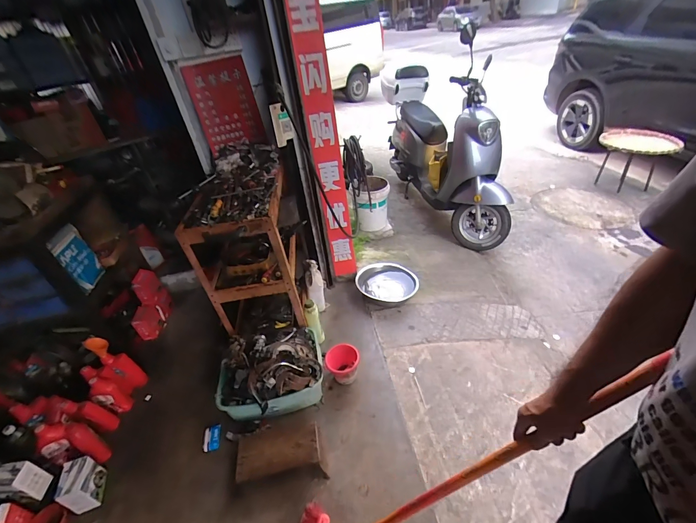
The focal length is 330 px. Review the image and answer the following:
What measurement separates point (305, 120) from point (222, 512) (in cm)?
161.4

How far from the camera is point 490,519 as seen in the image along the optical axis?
42.27 inches

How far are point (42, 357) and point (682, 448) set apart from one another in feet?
7.924

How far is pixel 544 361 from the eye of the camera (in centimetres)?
181.0

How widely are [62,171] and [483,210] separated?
2663 millimetres

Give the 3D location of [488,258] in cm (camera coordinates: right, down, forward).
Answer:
(111.3, -2.2, 259.8)

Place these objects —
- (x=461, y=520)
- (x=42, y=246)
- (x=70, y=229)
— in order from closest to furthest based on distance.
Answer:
(x=461, y=520) < (x=42, y=246) < (x=70, y=229)

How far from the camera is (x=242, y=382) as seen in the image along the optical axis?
1.323m

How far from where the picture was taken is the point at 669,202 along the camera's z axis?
0.305 m

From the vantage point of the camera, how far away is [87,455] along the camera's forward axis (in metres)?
1.280

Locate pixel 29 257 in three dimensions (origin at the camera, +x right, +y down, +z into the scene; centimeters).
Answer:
(-127.5, -1.5, 131.5)

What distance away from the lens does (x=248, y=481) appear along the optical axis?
1.135 metres

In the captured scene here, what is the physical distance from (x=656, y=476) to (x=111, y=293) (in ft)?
8.233

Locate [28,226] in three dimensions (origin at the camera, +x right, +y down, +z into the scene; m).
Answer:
(-1.274, -0.140, 1.310)

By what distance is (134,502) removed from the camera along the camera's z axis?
121.9 cm

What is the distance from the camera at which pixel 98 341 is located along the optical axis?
1538mm

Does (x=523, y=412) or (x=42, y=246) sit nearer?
(x=523, y=412)

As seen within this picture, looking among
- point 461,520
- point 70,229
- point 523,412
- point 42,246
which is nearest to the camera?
point 523,412

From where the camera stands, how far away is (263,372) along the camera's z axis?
1.317 m

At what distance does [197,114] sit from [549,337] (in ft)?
7.671

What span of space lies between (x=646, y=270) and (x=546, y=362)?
1691 mm

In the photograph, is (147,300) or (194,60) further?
(147,300)

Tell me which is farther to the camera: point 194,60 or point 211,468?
point 194,60
